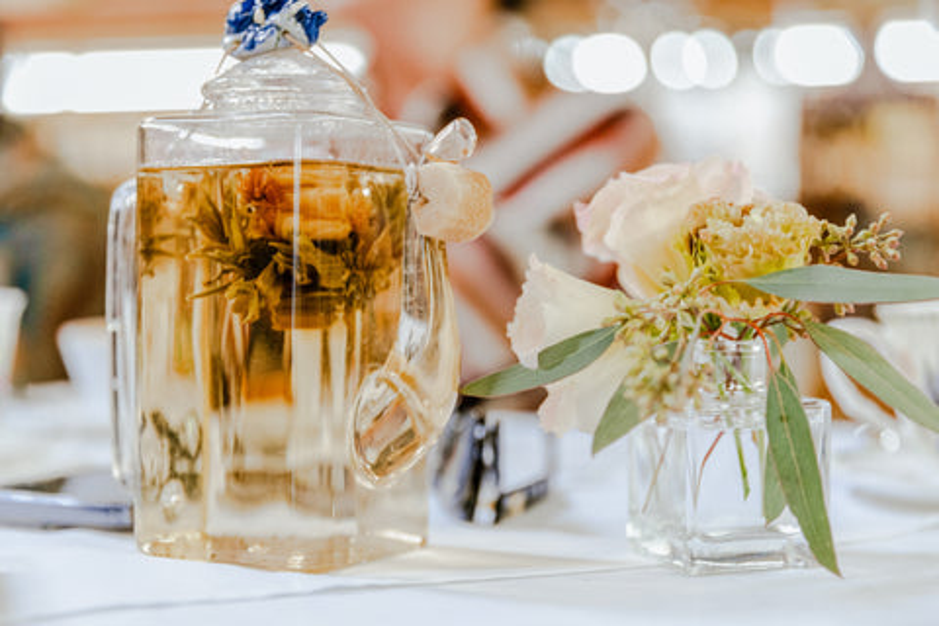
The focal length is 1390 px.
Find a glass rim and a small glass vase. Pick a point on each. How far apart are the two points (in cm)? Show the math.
Glass rim: pixel (272, 118), depth: about 48.5 cm
Small glass vase: pixel (718, 474), depth: about 47.6 cm
Gap in the image plane: about 19.7 cm
Depth gap = 48.5 - 47.6 = 0.9 cm
Straight-line distance = sqrt(gap in the image plane^2 + depth gap^2) = sqrt(19.7^2 + 0.9^2) = 19.7 cm
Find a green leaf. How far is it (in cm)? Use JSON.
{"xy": [799, 464], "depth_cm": 44.3}
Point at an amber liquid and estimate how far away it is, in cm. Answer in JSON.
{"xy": [265, 362], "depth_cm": 48.2}
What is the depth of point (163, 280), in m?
0.498
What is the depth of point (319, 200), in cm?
47.5
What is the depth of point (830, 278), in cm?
45.8
